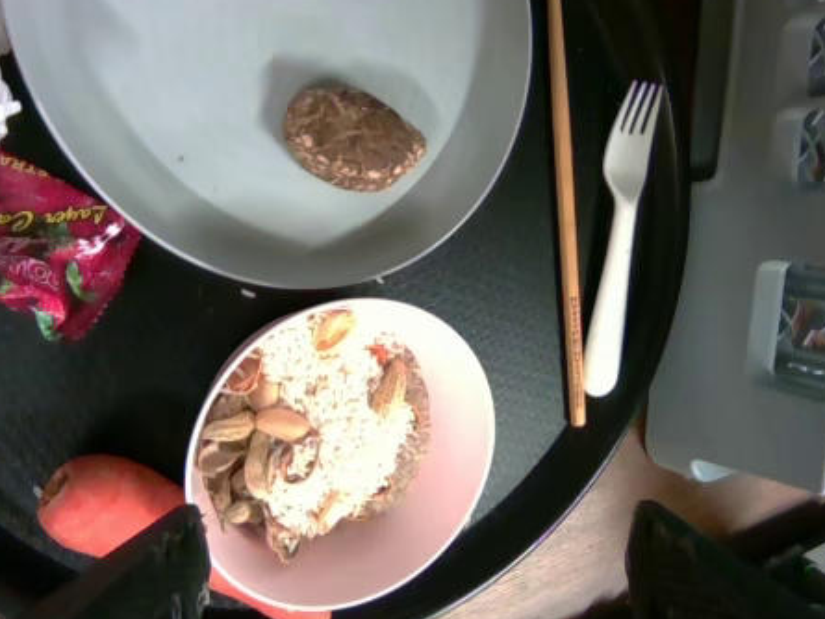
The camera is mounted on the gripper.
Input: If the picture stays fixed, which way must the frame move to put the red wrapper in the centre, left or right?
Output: left
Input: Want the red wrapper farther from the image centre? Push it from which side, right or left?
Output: right
